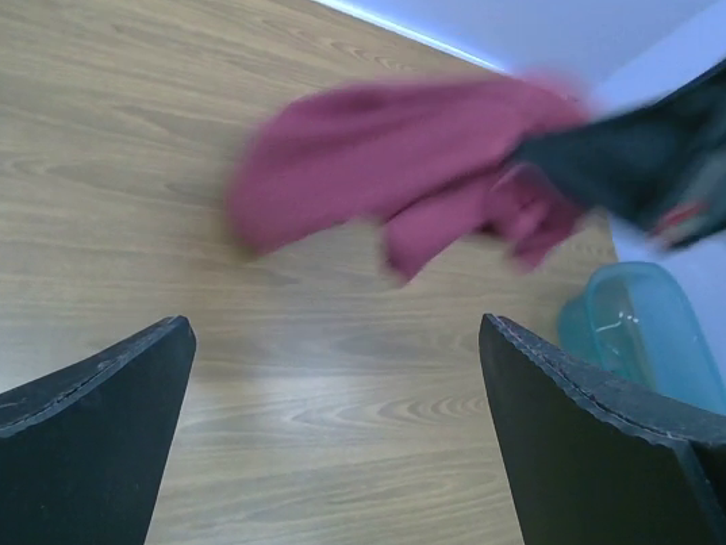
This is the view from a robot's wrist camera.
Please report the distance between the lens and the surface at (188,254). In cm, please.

It's 46.6cm away.

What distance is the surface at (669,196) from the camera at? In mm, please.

The camera is 238mm from the surface at (669,196).

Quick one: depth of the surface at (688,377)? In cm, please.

Looks like 74.2cm.

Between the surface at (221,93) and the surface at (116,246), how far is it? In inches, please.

That's roughly 8.1in.

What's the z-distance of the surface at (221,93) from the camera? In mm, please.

544mm, roughly.

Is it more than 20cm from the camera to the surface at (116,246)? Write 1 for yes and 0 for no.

1

